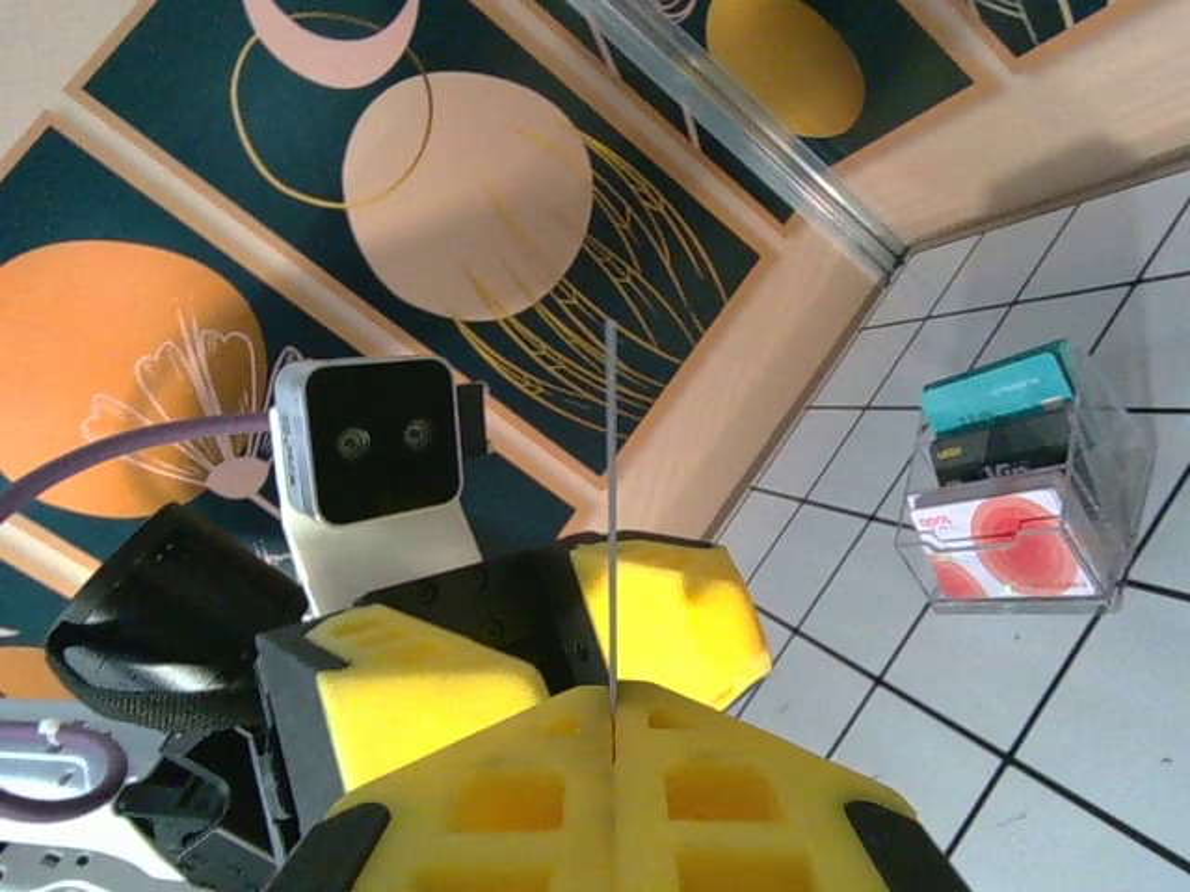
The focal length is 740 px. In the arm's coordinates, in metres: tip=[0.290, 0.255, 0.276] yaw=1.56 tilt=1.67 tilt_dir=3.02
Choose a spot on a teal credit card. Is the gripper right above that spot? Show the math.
Teal credit card: at (1027, 381)
Where the gripper would land: below the picture
Offset right in the picture ≈ 0.129 m
Offset up in the picture ≈ 0.296 m
Picture right, in the arm's axes = (cos(yaw), sin(yaw)) = (cos(1.56), sin(1.56)) = (0.011, 1.000)
Picture up, in the arm's axes = (-sin(yaw), cos(yaw)) = (-1.000, 0.011)
Move = offset right · picture right + offset up · picture up = 0.129 · (0.011, 1.000) + 0.296 · (-1.000, 0.011) = (-0.295, 0.132) m
New position = tip + move = (0.290, 0.255) + (-0.295, 0.132) = (-0.005, 0.387) m
Distance to move = √((-0.295)² + 0.132²) = 0.323 m
Lined up (within 0.02 m)? 0.323 ≥ 0.02, so no
